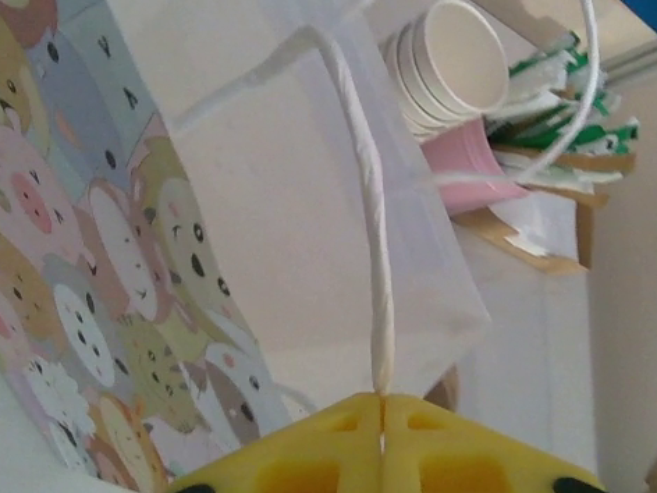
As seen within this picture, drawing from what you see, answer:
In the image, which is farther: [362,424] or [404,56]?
[404,56]

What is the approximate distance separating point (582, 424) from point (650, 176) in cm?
38.5

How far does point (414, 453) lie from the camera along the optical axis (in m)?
0.071

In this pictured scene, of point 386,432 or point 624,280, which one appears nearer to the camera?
point 386,432

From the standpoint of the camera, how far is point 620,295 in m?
0.794

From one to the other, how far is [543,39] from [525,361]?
0.506m

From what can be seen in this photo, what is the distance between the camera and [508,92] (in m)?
0.421

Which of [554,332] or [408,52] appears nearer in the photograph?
[408,52]

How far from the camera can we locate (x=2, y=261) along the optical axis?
0.855ft

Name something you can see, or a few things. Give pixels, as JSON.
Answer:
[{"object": "paper bag", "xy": [124, 234]}]

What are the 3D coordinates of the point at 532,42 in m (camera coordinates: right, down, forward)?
(0.325, -0.325, 0.832)

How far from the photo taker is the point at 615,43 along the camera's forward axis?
32.14 inches

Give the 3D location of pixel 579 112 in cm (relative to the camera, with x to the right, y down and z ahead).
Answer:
(19.6, -10.5, 40.7)

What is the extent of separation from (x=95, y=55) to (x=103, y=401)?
174 millimetres

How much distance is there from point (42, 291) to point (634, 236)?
80.4cm

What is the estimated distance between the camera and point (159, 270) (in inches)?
6.51

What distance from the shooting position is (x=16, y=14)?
0.513 feet

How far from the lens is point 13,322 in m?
0.295
